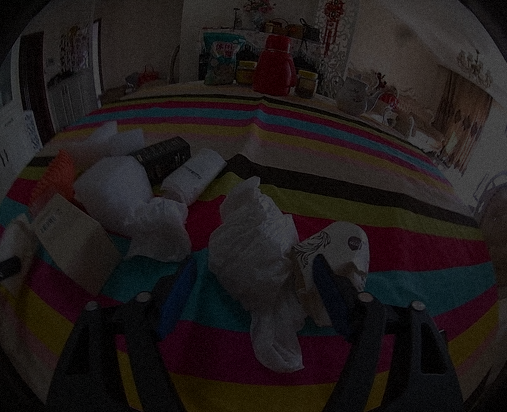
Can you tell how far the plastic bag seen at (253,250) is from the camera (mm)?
118
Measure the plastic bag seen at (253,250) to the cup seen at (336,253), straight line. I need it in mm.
56
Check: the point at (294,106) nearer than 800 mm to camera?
Yes.
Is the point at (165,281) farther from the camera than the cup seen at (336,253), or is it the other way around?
cup seen at (336,253)
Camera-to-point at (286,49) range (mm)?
495
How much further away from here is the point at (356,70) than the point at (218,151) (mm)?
2033
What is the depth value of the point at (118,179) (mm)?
135
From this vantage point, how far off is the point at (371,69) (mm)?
2364
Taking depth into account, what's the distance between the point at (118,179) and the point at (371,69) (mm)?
3990
